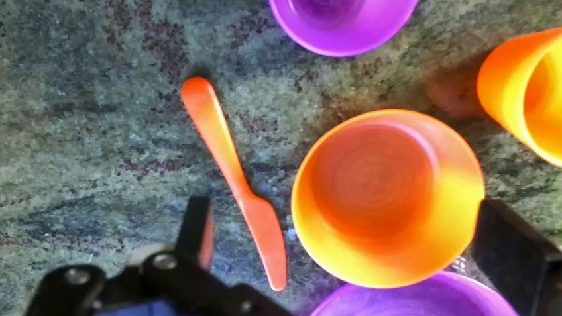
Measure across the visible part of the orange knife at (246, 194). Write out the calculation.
Actual size ~ 16.7 cm
Edges: (191, 78), (286, 278)
Apparent size = sqrt((286 - 191)**2 + (278 - 78)**2) = 221 px
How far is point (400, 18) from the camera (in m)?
0.24
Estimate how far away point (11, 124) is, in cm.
35.1
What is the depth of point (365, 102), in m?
0.34
